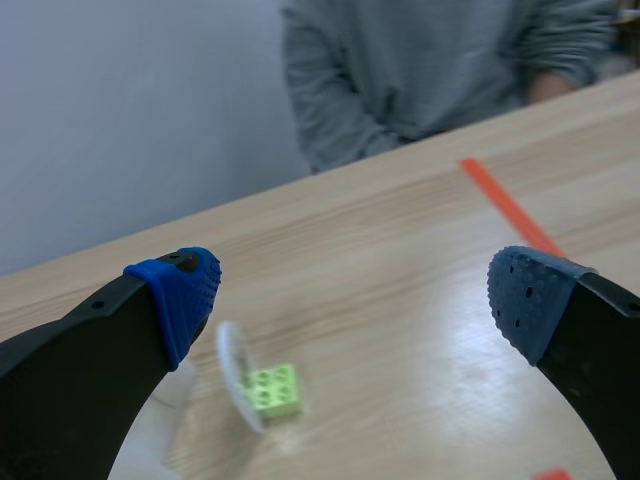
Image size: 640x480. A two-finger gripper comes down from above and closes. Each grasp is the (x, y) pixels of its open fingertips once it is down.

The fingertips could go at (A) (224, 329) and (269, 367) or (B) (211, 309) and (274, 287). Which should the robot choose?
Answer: A

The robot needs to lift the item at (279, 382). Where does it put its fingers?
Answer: [[211, 374], [263, 353]]

